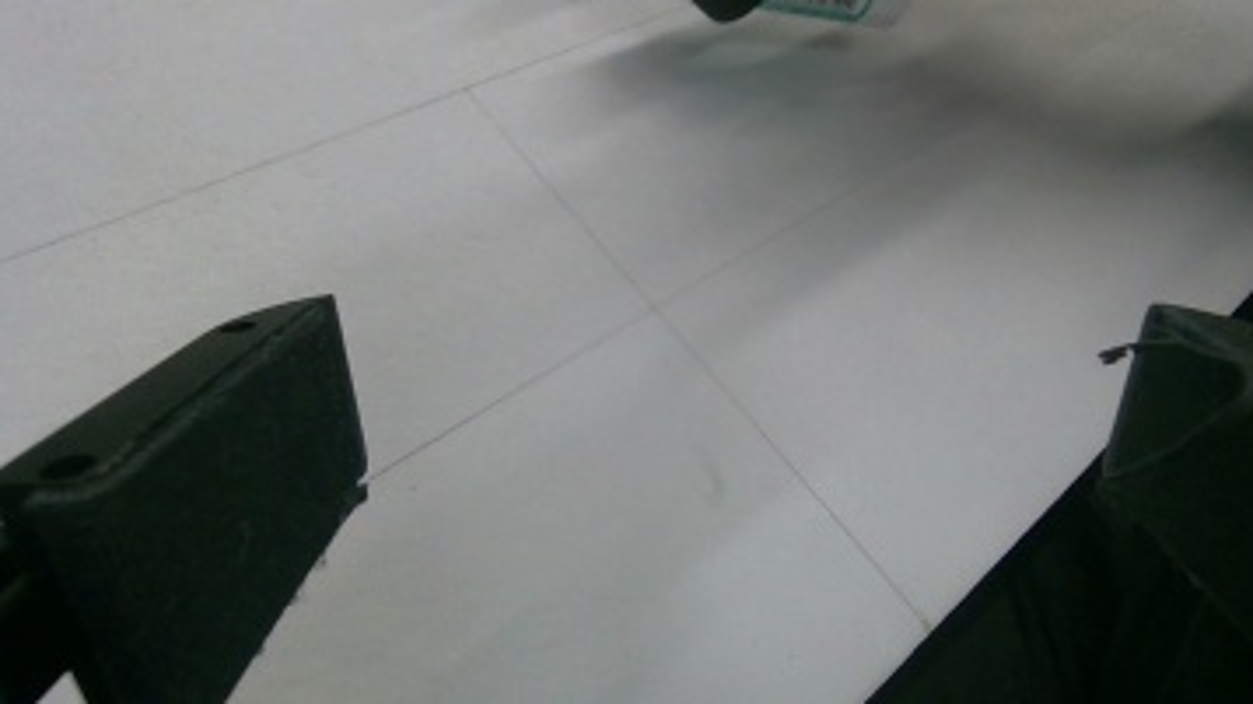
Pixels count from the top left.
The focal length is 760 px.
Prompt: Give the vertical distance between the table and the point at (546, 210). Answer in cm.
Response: It's 0.0 cm up.

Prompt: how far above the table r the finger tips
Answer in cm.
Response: I'd estimate 8.2 cm.

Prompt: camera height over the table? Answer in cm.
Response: It's 17.3 cm up.

